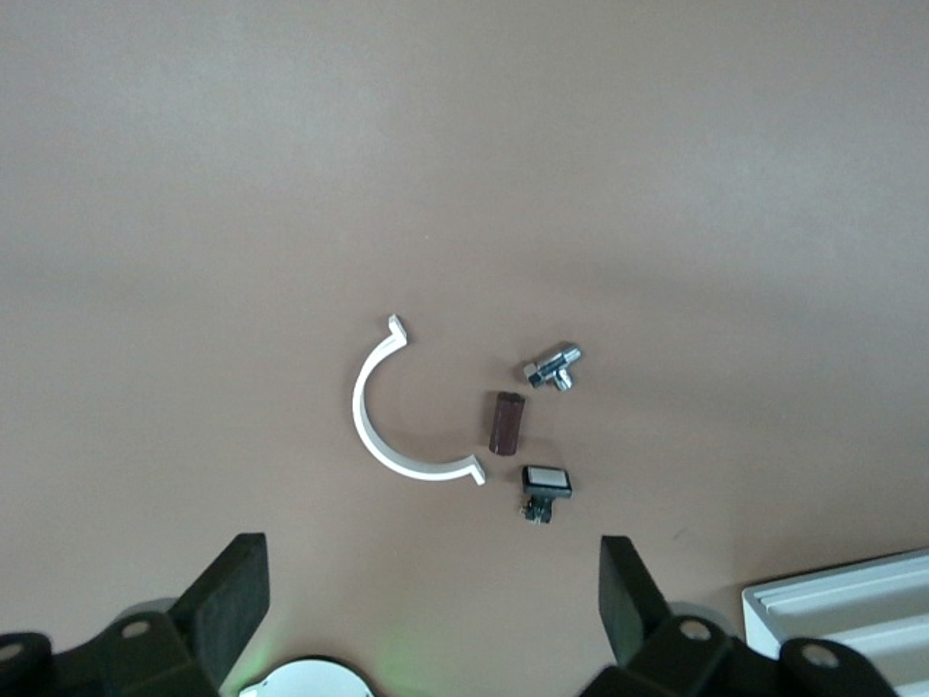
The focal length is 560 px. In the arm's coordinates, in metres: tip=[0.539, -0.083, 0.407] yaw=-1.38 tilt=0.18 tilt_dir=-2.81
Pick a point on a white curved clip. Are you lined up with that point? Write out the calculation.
White curved clip: at (411, 468)
Spot straight below the gripper: (447, 310)
Error right in the picture ≈ -0.044 m
Error up in the picture ≈ -0.166 m
Picture right, in the arm's axes = (cos(yaw), sin(yaw)) = (cos(-1.38), sin(-1.38)) = (0.190, -0.982)
Picture up, in the arm's axes = (-sin(yaw), cos(yaw)) = (0.982, 0.190)
Move = error right × picture right + error up × picture up = -0.044 × (0.190, -0.982) + (-0.166) × (0.982, 0.190) = (-0.171, 0.012) m
Target = tip + move = (0.539, -0.083) + (-0.171, 0.012) = (0.368, -0.071) m
Length of the move = √((-0.171)² + 0.012²) = 0.171 m
Lined up (within 0.02 m)? 0.171 ≥ 0.02, so no
